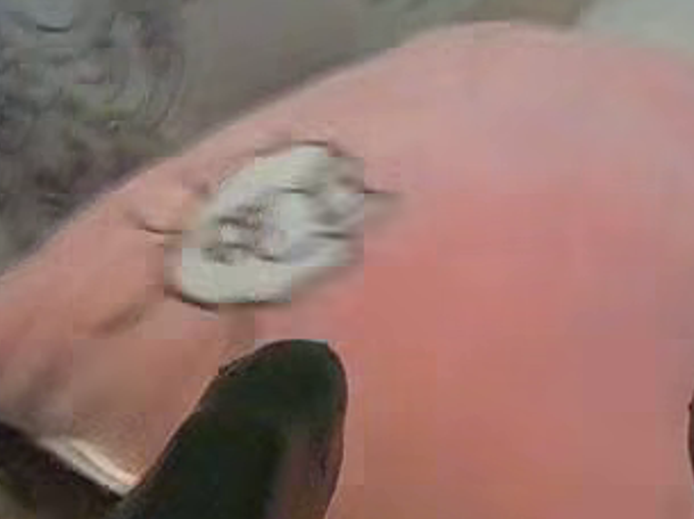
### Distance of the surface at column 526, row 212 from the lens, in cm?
30.4

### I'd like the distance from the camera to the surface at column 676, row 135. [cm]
36.3

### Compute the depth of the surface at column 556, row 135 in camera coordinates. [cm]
34.3

